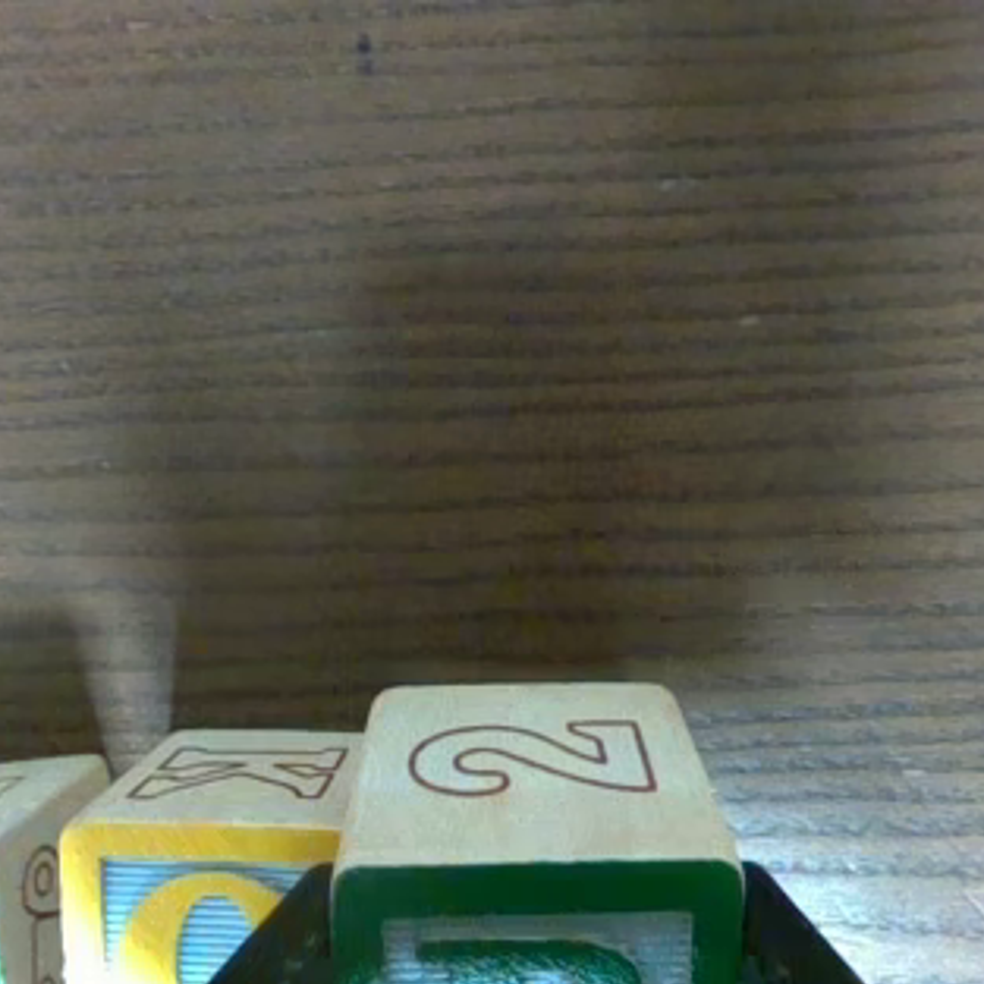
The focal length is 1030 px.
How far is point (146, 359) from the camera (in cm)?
12.1
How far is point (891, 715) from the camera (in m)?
0.125
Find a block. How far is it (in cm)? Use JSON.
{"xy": [542, 866], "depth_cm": 7.3}
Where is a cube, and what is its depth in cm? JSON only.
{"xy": [205, 831], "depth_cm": 9.7}
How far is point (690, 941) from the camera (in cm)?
7.5
